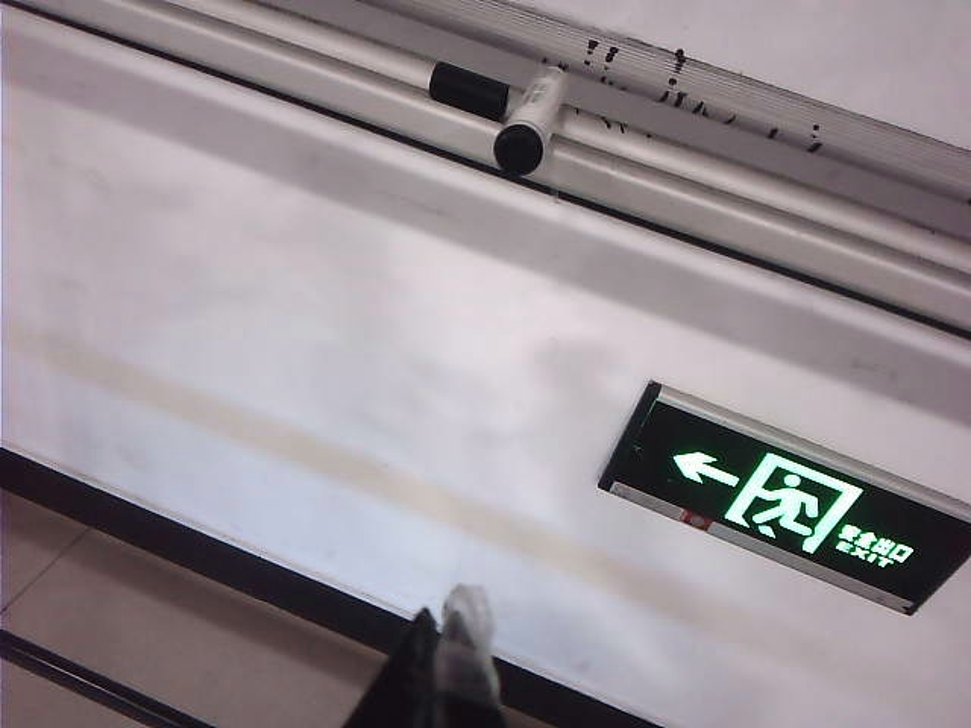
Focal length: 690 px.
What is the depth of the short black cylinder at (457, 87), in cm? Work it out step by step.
True size ~ 3.4 cm
Opposite edges: (430, 78), (508, 104)
Size in pixels = sqrt((508 - 430)**2 + (104 - 78)**2) = 82 px
Distance = focal length * true size / size in pixels = 690 * 3.4 / 82 = 28.6 cm
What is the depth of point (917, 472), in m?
0.552
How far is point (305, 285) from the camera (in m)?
0.614
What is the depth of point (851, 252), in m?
0.267
